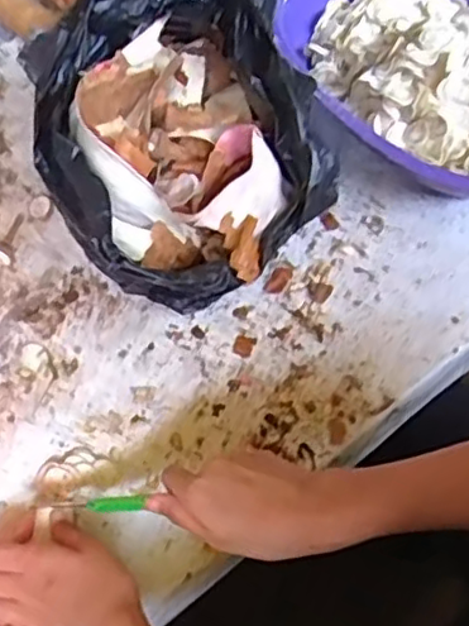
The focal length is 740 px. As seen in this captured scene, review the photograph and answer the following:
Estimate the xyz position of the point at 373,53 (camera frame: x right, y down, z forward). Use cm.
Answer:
(11.8, -21.7, 62.9)

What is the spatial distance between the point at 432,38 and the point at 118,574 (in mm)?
462

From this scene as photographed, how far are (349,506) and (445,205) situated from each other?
313mm

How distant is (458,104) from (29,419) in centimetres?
41.3

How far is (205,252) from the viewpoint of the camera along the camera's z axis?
1.998ft

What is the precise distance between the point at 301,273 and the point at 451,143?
156 mm

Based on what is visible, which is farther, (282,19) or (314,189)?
(282,19)

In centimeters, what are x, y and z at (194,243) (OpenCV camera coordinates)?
(-3.3, -5.6, 61.0)

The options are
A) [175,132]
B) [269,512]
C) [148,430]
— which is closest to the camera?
[269,512]

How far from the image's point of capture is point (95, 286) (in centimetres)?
63.0

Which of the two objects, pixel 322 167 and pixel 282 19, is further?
pixel 282 19

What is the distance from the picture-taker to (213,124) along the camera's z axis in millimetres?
617

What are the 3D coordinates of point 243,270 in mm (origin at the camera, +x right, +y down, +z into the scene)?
(7, -33, 570)

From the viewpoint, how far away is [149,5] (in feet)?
1.961

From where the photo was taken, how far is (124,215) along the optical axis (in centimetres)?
59.7

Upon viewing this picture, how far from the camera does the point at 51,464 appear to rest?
1.801 feet

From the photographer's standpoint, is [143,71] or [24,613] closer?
[24,613]

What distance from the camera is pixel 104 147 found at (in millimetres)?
567

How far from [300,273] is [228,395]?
121 mm

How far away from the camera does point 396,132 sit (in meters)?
0.600

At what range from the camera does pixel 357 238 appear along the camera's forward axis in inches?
24.50

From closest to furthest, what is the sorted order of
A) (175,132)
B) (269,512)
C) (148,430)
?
(269,512)
(148,430)
(175,132)

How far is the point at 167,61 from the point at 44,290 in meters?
0.219
